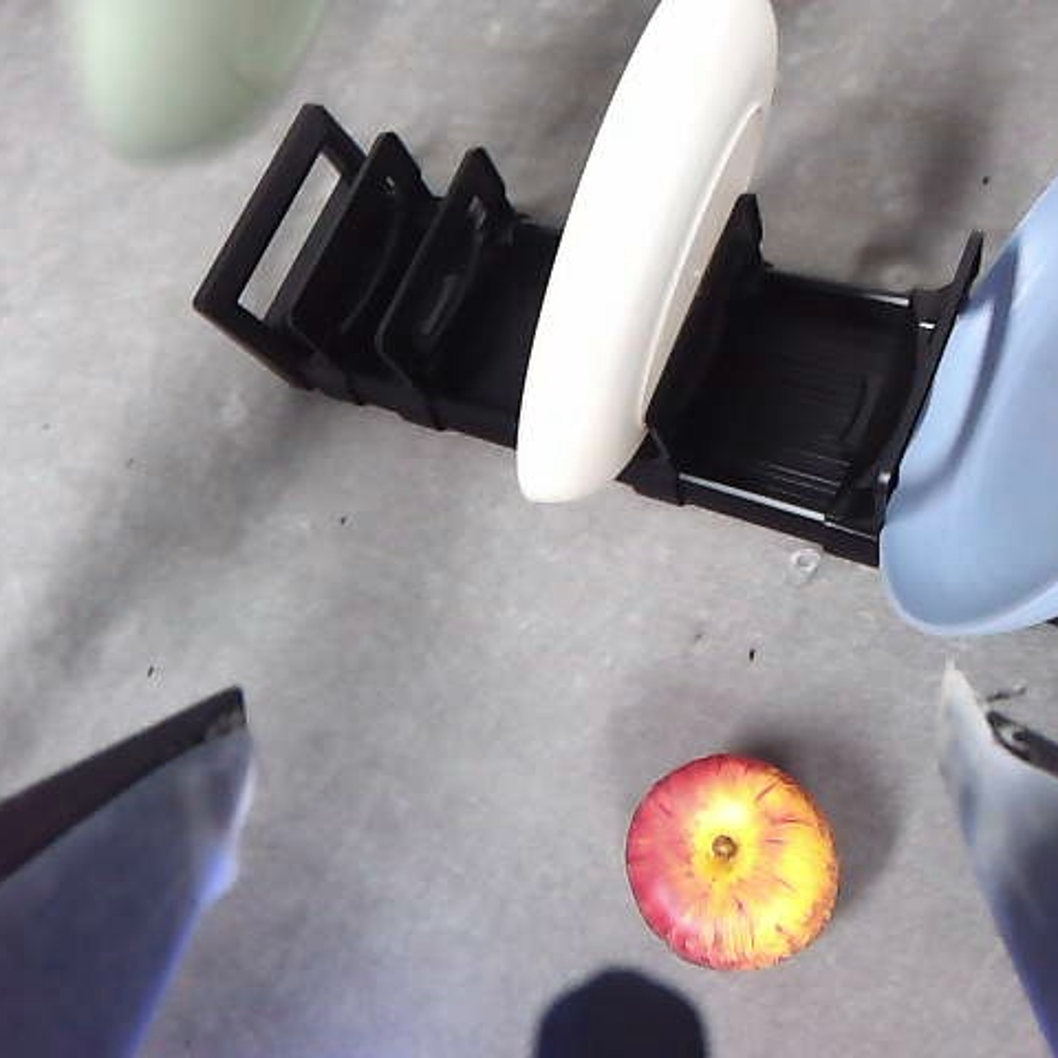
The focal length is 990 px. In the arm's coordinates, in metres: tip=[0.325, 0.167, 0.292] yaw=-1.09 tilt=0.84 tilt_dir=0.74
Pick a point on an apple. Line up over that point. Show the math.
Apple: pixel (732, 862)
Spot straight below the gripper: (783, 873)
Gap right in the image: about -0.016 m
Gap up in the image: about 0.004 m
Image right, in the arm's axes = (cos(yaw), sin(yaw)) = (cos(-1.09), sin(-1.09)) = (0.462, -0.887)
Image up, in the arm's axes = (-sin(yaw), cos(yaw)) = (0.887, 0.462)
Move = gap right * image right + gap up * image up = -0.016 * (0.462, -0.887) + 0.004 * (0.887, 0.462) = (-0.004, 0.016) m
Goal = tip + move = (0.325, 0.167) + (-0.004, 0.016) = (0.321, 0.183) m
Length of the move = sqrt((-0.004)^2 + 0.016^2) = 0.016 m
Lined up to begin with (within 0.02 m)? 0.016 < 0.02, so yes
